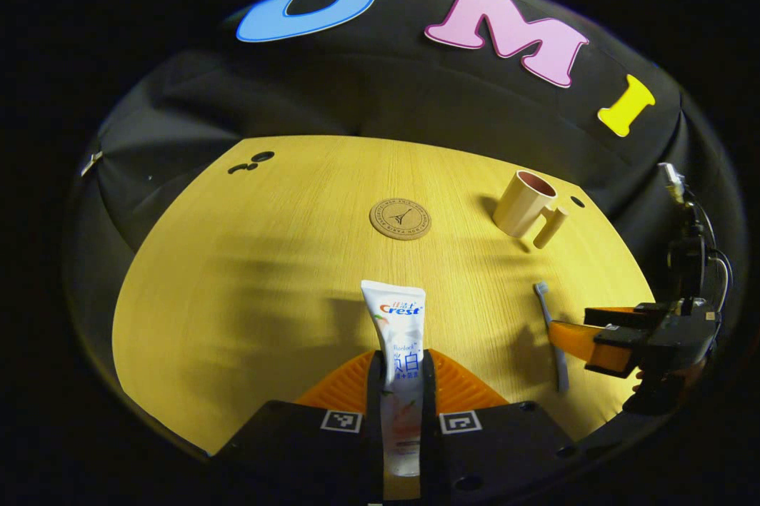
Can you estimate how wide the coaster @ column 400, row 219 actually is? Round it.
9 centimetres

Which is the far one, the toothbrush @ column 561, row 369 or the cup @ column 525, row 203?
the cup

Checking: how far is the coaster @ column 400, row 219 from my camera right now? Round it.
33 centimetres

Which lies at the greater depth: the white toothpaste tube @ column 398, row 342 or the desktop @ column 233, row 292?
the desktop

